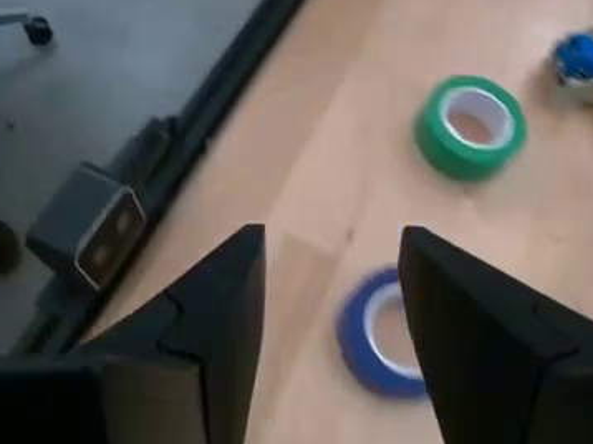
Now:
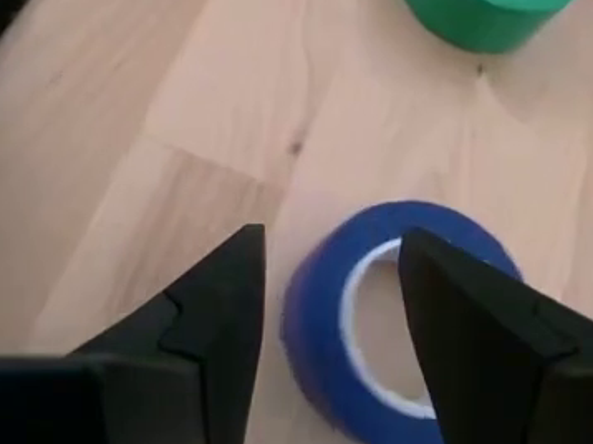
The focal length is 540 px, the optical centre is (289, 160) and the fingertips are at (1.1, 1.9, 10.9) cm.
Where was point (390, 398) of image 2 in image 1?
[389, 365]
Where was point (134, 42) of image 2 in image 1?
[263, 172]
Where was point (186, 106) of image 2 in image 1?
[290, 210]
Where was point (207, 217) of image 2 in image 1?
[299, 273]
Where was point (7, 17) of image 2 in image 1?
[196, 157]
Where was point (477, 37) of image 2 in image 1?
[462, 172]
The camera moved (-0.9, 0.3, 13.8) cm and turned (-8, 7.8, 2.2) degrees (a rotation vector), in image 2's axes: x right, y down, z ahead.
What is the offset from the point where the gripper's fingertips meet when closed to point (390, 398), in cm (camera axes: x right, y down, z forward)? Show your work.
Match in image 1: (389, 365)
Lens distortion: small
Corrected for the turn = (389, 365) rotated by (8, -7.8, -2.2) degrees = (318, 278)
Shift in y = 278 − 398 = -120 px
Pixels from centre = 278 − 160 = 118 px
Depth = (focal length × move down − pixels from centre × move ahead) / shift = (540 × 0.3 − 118 × 13.8) / (-120) = (162 − 1628.4) / (-120) = -1466.4 / (-120) = 12.2 cm
Right of the camera = (x − centre x) × depth / focal length = (390 − 289) × 12.2 / 540 = 2.3 cm
Down from the camera = (y − centre y) × depth / focal length = (398 − 160) × 12.2 / 540 = 5.4 cm
From the fingertips = (right, down, depth) − fingertips = (2.3, 5.4, 12.2) − (1.1, 1.9, 10.9) = (1.2, 3.5, 1.3) cm
Between the fingers? no
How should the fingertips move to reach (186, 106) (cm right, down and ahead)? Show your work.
Match in image 1: (290, 210)
Lens distortion: small
Corrected for the turn = (290, 210) rotated by (8, -7.8, -2.2) degrees = (217, 136)
Shift in x = 217 − 186 = 31 px
Pixels from centre = 217 − 289 = -72 px
Depth = (focal length × move right − pixels from centre × move ahead) / shift = (540 × (-0.9) − (-72) × 13.8) / 31 = (-486 − (-993.6)) / 31 = 507.6 / 31 = 16.4 cm
Right of the camera = (x − centre x) × depth / focal length = (186 − 289) × 16.4 / 540 = -3.1 cm
Down from the camera = (y − centre y) × depth / focal length = (106 − 160) × 16.4 / 540 = -1.6 cm
From the fingertips = (right, down, depth) − fingertips = (-3.1, -1.6, 16.4) − (1.1, 1.9, 10.9) = (-4.2, -3.5, 5.5) cm
Between the fingers? no
